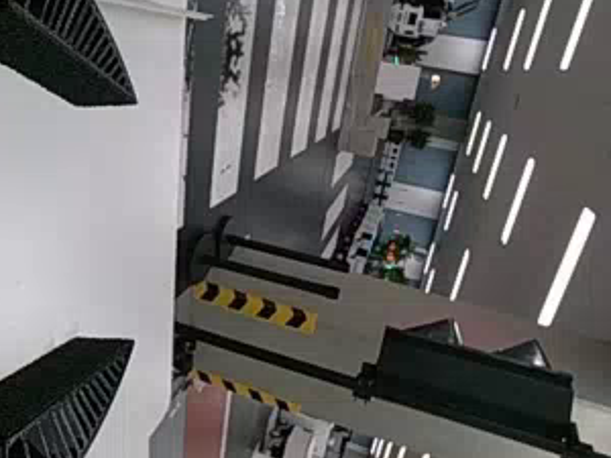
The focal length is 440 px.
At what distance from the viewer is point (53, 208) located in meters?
0.47

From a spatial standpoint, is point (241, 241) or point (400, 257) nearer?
point (241, 241)

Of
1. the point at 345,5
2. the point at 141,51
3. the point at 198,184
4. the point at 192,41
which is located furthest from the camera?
the point at 345,5

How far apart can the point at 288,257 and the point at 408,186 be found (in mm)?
12719

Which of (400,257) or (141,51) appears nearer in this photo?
(141,51)

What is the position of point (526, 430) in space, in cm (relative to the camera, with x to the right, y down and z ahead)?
(80.4, 73.7, 163.2)

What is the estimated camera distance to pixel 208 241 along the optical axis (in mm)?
2731

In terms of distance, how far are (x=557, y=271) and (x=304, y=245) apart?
306.4 centimetres

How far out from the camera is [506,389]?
5.581 ft

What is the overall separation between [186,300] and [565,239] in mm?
3571

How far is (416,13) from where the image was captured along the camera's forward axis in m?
8.16

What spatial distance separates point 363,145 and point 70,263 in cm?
651.2

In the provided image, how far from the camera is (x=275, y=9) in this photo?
291.2 centimetres

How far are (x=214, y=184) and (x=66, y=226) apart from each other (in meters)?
2.24

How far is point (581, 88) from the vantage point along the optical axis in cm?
481.0

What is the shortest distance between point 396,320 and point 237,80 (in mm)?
1781

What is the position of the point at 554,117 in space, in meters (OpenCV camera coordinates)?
(3.105, -1.399, 5.533)

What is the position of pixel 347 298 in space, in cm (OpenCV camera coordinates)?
(27.6, 46.3, 297.5)

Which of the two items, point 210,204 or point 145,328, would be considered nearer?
point 145,328

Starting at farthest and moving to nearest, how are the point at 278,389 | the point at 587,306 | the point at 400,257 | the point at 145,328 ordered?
the point at 400,257 > the point at 587,306 > the point at 278,389 > the point at 145,328

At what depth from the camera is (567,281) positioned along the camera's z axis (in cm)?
396.0

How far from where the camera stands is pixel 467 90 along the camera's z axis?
13.94 meters

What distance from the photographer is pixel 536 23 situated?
7826 mm
